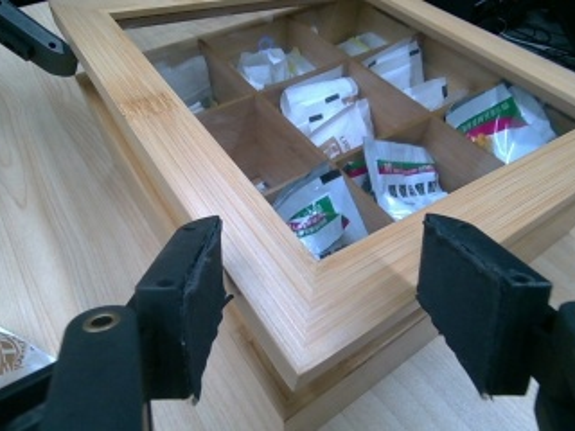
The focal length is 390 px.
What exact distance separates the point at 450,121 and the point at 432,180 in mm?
34

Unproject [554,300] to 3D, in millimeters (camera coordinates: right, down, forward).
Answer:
(155, 50, 225)

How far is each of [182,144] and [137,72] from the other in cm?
5.9

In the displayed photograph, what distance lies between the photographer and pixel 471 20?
1542 mm

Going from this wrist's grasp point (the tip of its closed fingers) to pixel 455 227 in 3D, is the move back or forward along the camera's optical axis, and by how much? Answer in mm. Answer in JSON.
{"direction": "back", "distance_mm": 24}

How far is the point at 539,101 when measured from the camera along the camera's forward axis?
0.735ft

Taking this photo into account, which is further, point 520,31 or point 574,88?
point 520,31

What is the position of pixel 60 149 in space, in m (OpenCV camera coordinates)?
(-0.176, -0.051, 0.302)

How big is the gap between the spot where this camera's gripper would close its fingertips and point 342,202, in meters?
0.07

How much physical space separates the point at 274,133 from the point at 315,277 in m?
0.14

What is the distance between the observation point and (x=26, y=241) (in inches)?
9.77

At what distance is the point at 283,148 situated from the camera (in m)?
0.22

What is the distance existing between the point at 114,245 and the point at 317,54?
186 mm

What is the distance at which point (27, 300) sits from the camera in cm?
22.3

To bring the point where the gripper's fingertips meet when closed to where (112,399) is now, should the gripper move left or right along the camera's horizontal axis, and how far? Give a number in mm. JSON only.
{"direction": "left", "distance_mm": 31}

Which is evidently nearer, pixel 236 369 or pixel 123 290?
pixel 236 369

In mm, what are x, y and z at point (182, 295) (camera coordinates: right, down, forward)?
(-18, 14, 66)

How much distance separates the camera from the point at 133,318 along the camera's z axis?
63mm

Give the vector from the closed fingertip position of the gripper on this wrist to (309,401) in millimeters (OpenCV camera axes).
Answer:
(-2, 56, 18)

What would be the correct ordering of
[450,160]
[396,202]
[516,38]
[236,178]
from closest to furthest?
1. [236,178]
2. [396,202]
3. [450,160]
4. [516,38]

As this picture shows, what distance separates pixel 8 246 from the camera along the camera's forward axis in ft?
0.81

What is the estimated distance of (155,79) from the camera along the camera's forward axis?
17.5cm

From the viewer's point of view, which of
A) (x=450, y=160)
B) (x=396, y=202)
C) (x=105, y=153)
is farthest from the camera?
(x=105, y=153)

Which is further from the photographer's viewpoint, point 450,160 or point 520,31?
point 520,31

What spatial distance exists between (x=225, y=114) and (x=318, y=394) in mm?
152

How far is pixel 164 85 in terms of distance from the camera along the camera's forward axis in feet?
0.57

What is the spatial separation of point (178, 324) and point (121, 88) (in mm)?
136
